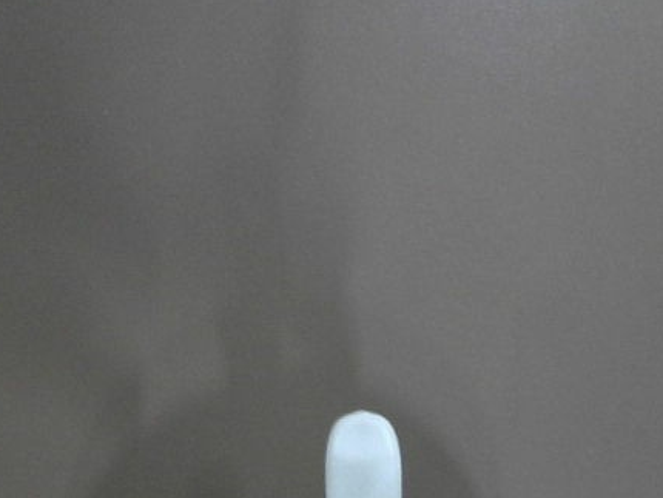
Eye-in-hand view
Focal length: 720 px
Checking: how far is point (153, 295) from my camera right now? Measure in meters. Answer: It's 0.217 m away.
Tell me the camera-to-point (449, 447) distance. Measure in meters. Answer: It's roughly 0.229 m from the lens.
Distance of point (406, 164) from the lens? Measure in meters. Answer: Estimated at 0.228 m.
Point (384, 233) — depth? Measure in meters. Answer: It's about 0.227 m away.
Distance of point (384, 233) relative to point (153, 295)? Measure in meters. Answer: Straight line: 0.073 m.
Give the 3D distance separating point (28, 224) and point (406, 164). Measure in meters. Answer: Roughly 0.114 m.
